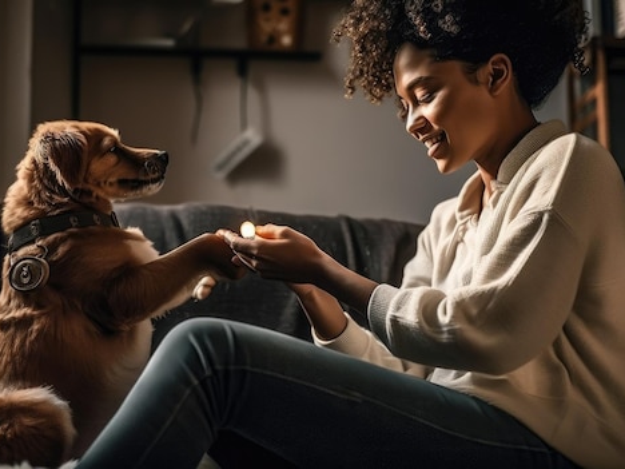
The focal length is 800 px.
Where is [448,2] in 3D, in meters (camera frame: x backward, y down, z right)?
(-1.00, -0.29, 0.17)

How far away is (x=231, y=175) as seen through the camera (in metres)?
2.35

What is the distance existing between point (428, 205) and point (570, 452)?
140cm

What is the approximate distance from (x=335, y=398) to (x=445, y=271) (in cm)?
38

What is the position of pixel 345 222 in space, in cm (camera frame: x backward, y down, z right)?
(-174, -3, 7)

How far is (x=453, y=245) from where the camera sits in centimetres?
117

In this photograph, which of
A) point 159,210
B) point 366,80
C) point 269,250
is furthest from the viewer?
point 159,210

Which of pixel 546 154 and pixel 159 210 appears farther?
pixel 159 210

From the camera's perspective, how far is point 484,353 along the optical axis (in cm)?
84

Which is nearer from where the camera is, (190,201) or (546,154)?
(546,154)

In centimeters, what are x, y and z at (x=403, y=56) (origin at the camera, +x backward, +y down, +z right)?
(-105, -23, 12)

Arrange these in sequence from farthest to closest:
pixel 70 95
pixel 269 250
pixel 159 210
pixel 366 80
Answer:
pixel 70 95 → pixel 159 210 → pixel 366 80 → pixel 269 250

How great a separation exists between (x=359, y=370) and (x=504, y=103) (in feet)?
1.32

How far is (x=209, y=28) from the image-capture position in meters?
2.53

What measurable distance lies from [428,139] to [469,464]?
16.0 inches

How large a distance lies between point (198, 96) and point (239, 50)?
0.20 m

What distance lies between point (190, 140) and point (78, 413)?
1.42 metres

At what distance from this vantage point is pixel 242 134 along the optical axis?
7.79 ft

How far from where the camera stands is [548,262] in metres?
0.85

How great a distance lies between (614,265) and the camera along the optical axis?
3.04 feet

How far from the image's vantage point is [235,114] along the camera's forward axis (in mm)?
2464

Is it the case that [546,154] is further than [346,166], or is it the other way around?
[346,166]

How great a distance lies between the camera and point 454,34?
0.99m
